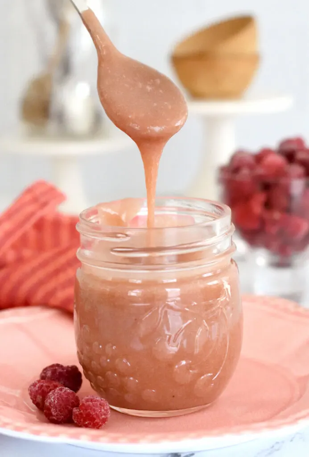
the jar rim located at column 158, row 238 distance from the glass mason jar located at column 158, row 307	3.1 cm
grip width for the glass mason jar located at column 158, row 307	7.5 cm
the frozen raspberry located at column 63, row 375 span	1.9 cm
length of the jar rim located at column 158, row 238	6.9 cm
